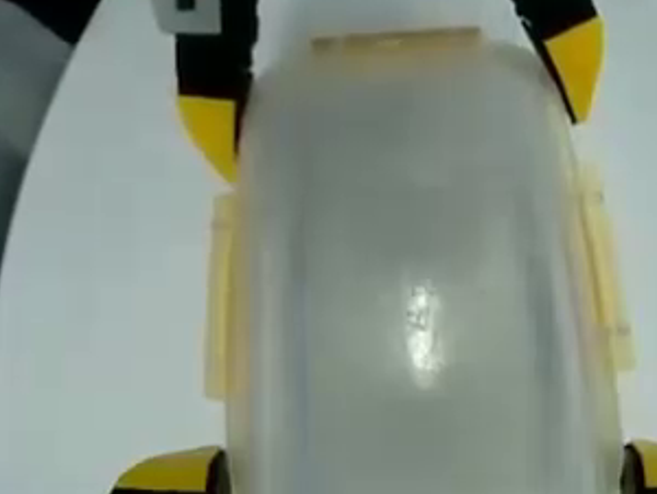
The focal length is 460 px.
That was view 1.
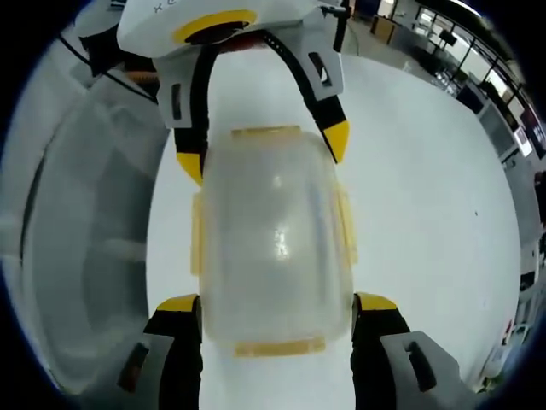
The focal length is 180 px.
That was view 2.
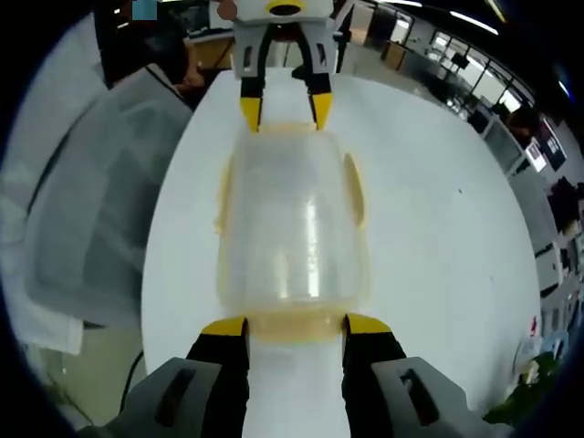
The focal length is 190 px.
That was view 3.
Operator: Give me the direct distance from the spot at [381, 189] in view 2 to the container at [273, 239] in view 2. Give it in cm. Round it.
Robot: approx. 17 cm
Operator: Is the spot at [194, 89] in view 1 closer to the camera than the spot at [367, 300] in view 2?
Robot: no
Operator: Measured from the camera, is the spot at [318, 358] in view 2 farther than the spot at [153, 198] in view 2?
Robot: no
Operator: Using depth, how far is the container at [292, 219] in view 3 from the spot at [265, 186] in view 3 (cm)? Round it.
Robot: approx. 5 cm
